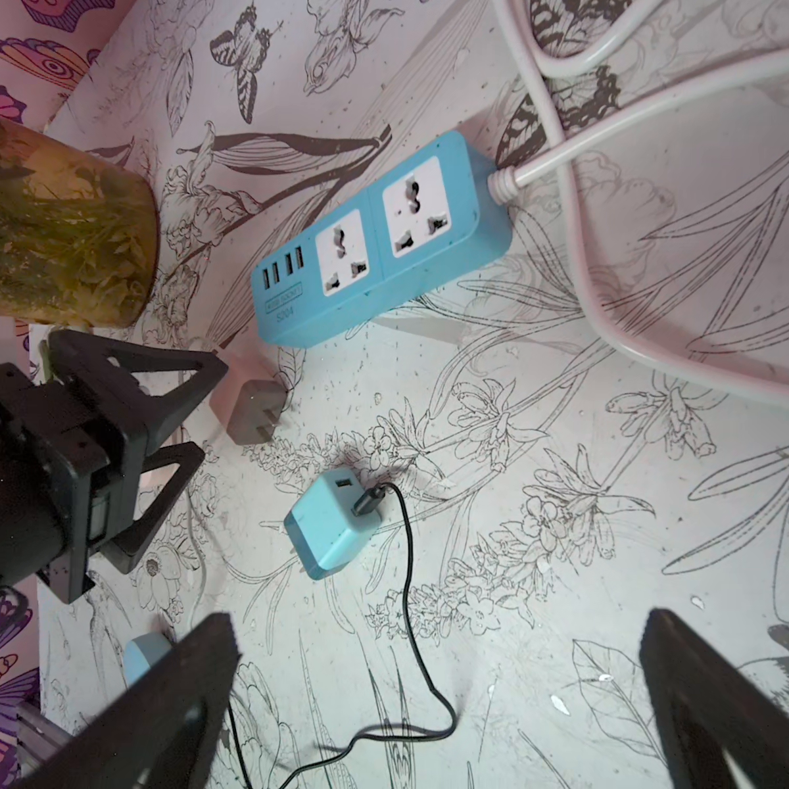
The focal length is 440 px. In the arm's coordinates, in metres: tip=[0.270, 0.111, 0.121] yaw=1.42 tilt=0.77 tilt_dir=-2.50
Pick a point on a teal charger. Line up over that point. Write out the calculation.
Teal charger: pixel (327, 532)
Where the gripper would land: (593, 526)
Offset right in the image: about -0.134 m
Offset up in the image: about -0.016 m
Image right, in the arm's axes = (cos(yaw), sin(yaw)) = (cos(1.42), sin(1.42)) = (0.150, 0.989)
Image up, in the arm's axes = (-sin(yaw), cos(yaw)) = (-0.989, 0.150)
Move = offset right * image right + offset up * image up = -0.134 * (0.150, 0.989) + (-0.016) * (-0.989, 0.150) = (-0.004, -0.135) m
New position = tip + move = (0.270, 0.111) + (-0.004, -0.135) = (0.266, -0.024) m
Distance to move = sqrt((-0.004)^2 + (-0.135)^2) = 0.135 m
Lined up before the move (within 0.02 m)? 0.135 >= 0.02, so no
